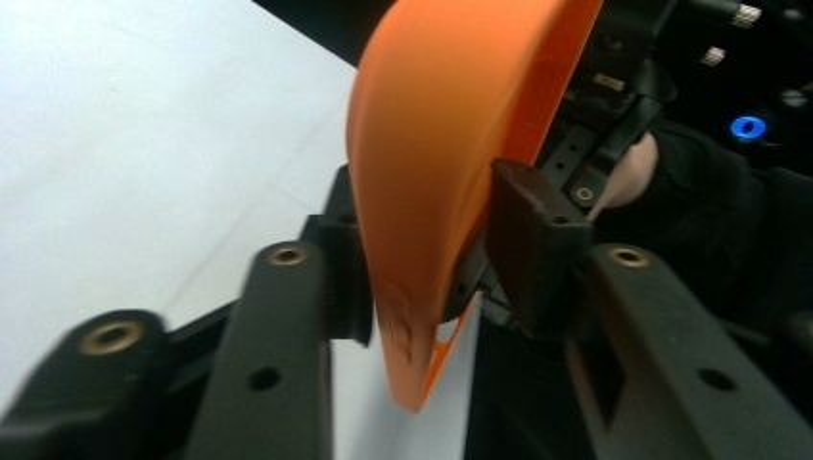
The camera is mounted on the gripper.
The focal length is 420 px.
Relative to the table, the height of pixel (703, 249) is 15 cm.
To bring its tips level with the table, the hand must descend 18 cm.
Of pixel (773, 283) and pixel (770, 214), pixel (773, 283) is lower.
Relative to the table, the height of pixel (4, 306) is 0 cm.
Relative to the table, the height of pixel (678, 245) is 15 cm.
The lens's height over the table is 24 cm.
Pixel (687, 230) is 16 cm above the table.
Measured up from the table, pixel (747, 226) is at 17 cm.
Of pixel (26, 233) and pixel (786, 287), pixel (786, 287) is higher.
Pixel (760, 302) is 14 cm above the table.
